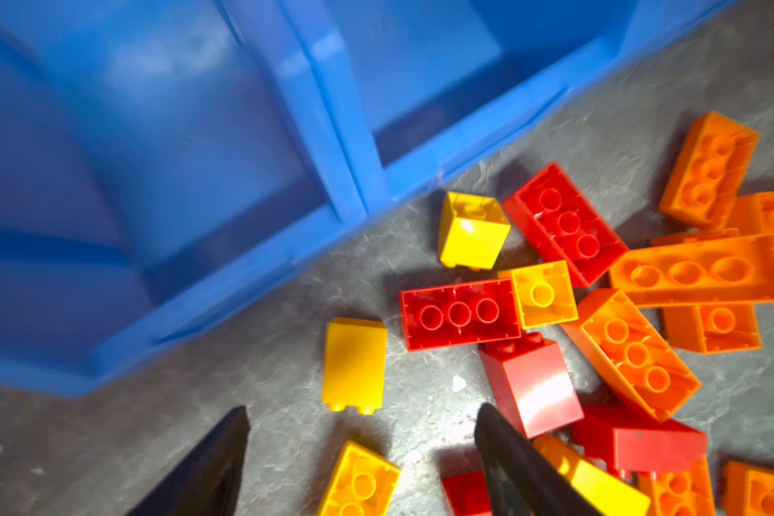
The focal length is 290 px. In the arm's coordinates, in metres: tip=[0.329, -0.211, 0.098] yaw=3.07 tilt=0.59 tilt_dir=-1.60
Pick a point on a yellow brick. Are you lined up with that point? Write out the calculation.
Yellow brick: at (357, 339)
Spot straight below the gripper: (361, 374)
Error right in the picture ≈ -0.002 m
Error up in the picture ≈ 0.017 m
Picture right, in the arm's axes = (cos(yaw), sin(yaw)) = (cos(3.07), sin(3.07)) = (-0.997, 0.072)
Picture up, in the arm's axes = (-sin(yaw), cos(yaw)) = (-0.072, -0.997)
Move = error right · picture right + error up · picture up = -0.002 · (-0.997, 0.072) + 0.017 · (-0.072, -0.997) = (0.001, -0.017) m
New position = tip + move = (0.329, -0.211) + (0.001, -0.017) = (0.330, -0.228) m
Distance to move = √(0.001² + (-0.017)²) = 0.017 m
Lined up (within 0.02 m)? 0.017 < 0.02, so yes
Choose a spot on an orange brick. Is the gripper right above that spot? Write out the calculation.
Orange brick: at (698, 164)
Spot straight below the gripper: (361, 374)
Error right in the picture ≈ 0.212 m
Error up in the picture ≈ 0.115 m
Picture right, in the arm's axes = (cos(yaw), sin(yaw)) = (cos(3.07), sin(3.07)) = (-0.997, 0.072)
Picture up, in the arm's axes = (-sin(yaw), cos(yaw)) = (-0.072, -0.997)
Move = error right · picture right + error up · picture up = 0.212 · (-0.997, 0.072) + 0.115 · (-0.072, -0.997) = (-0.220, -0.099) m
New position = tip + move = (0.329, -0.211) + (-0.220, -0.099) = (0.109, -0.310) m
Distance to move = √((-0.220)² + (-0.099)²) = 0.241 m
Lined up (within 0.02 m)? 0.241 ≥ 0.02, so no
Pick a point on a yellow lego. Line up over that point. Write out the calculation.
Yellow lego: at (474, 226)
Spot straight below the gripper: (361, 374)
Error right in the picture ≈ 0.064 m
Error up in the picture ≈ 0.075 m
Picture right, in the arm's axes = (cos(yaw), sin(yaw)) = (cos(3.07), sin(3.07)) = (-0.997, 0.072)
Picture up, in the arm's axes = (-sin(yaw), cos(yaw)) = (-0.072, -0.997)
Move = error right · picture right + error up · picture up = 0.064 · (-0.997, 0.072) + 0.075 · (-0.072, -0.997) = (-0.069, -0.070) m
New position = tip + move = (0.329, -0.211) + (-0.069, -0.070) = (0.260, -0.281) m
Distance to move = √((-0.069)² + (-0.070)²) = 0.098 m
Lined up to begin with (within 0.02 m)? 0.098 ≥ 0.02, so no
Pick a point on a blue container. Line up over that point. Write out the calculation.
Blue container: at (182, 140)
Spot straight below the gripper: (361, 374)
Error right in the picture ≈ -0.118 m
Error up in the picture ≈ 0.133 m
Picture right, in the arm's axes = (cos(yaw), sin(yaw)) = (cos(3.07), sin(3.07)) = (-0.997, 0.072)
Picture up, in the arm's axes = (-sin(yaw), cos(yaw)) = (-0.072, -0.997)
Move = error right · picture right + error up · picture up = -0.118 · (-0.997, 0.072) + 0.133 · (-0.072, -0.997) = (0.108, -0.141) m
New position = tip + move = (0.329, -0.211) + (0.108, -0.141) = (0.437, -0.352) m
Distance to move = √(0.108² + (-0.141)²) = 0.178 m
Lined up to begin with (within 0.02 m)? 0.178 ≥ 0.02, so no
